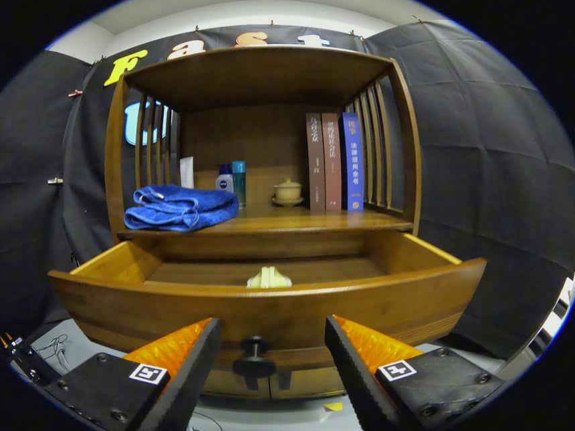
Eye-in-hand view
Does the folded blue towel seen at [179, 208] lie beyond 70 cm of the camera? True or false?
false
which is deeper the spot at [451, 160] or the small lidded cup seen at [288, 191]
The spot at [451, 160] lies farther out.
Which one is deeper in the image, the spot at [255, 333] or the spot at [416, 113]?
The spot at [416, 113] is farther.
Does the camera see the spot at [96, 168] at a greater distance than the spot at [378, 108]? True or false?
true
is the camera less than 7 cm away from the spot at [335, 311]
True or false?
false
Report the depth value at the spot at [279, 157].
Roughly 64.4 cm from the viewpoint.
